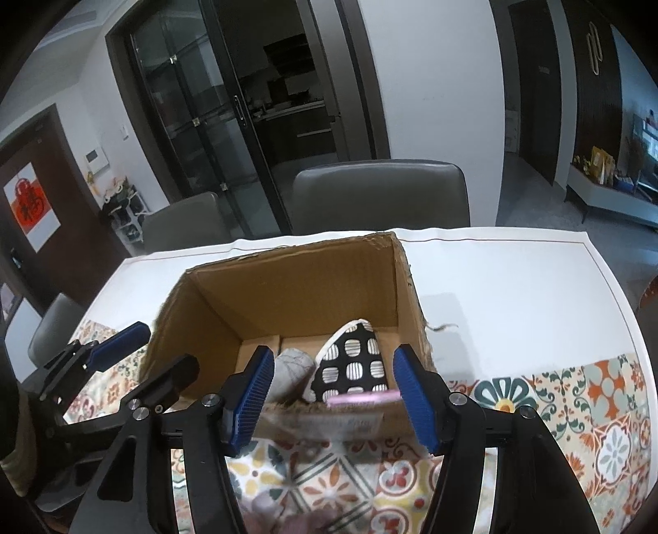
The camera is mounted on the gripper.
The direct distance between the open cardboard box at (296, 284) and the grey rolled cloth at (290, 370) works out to 88 millimetres.
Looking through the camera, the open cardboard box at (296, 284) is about 259 millimetres away.
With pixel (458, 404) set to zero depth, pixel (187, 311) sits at 177 millimetres.
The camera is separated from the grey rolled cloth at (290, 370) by 217 millimetres.
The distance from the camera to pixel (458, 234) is 417 millimetres.
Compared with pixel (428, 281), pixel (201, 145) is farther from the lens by 941 millimetres.
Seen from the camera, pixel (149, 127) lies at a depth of 1151 millimetres.
